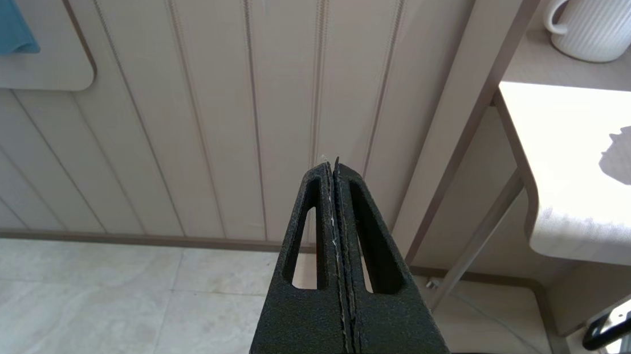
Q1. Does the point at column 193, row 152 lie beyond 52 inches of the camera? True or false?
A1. False.

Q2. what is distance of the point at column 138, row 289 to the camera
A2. 1010 millimeters.

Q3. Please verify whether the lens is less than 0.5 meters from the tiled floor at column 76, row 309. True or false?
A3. False.

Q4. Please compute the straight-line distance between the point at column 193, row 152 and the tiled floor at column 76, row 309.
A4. 585 millimeters.

